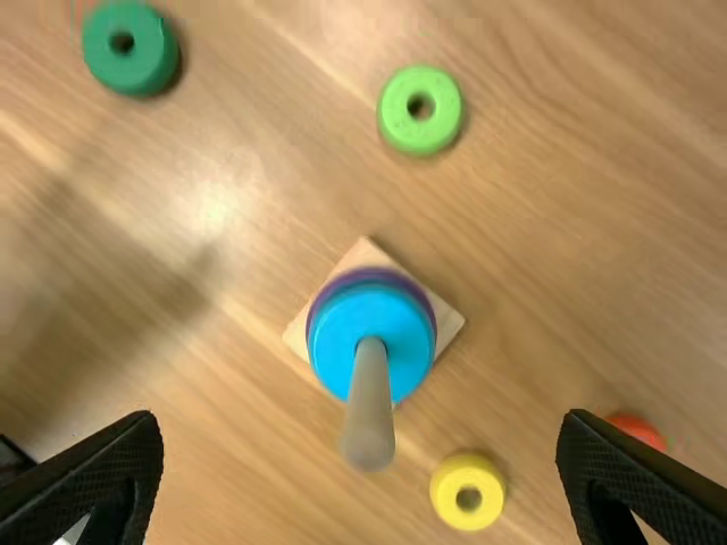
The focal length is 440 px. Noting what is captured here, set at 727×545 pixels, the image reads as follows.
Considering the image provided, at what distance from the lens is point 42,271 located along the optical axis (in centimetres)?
30.3

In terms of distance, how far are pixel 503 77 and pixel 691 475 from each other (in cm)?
26.8

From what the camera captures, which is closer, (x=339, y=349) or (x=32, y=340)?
(x=339, y=349)

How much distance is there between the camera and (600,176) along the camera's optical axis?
0.920 ft

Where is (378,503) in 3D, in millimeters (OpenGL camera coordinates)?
(16, -159, -304)

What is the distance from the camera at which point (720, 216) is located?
0.913 ft

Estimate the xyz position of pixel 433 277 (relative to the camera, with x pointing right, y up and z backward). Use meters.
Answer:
(0.050, -0.002, -0.291)

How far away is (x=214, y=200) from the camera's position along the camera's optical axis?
0.964 ft

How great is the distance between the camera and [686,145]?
276 millimetres

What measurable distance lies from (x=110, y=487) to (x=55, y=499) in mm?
14

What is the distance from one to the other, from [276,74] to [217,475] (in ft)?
0.907

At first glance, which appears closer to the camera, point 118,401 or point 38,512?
point 38,512

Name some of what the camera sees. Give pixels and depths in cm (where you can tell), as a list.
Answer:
- light blue ring (347,342)
- peg (369,410): 13.8 cm
- purple ring (428,304)

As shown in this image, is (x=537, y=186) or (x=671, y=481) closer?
(x=671, y=481)

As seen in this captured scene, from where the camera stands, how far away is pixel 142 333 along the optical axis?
11.92 inches

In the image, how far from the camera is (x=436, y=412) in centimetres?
29.7

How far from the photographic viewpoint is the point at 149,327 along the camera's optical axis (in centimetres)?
30.2

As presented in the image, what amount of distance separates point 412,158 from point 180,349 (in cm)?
20.3
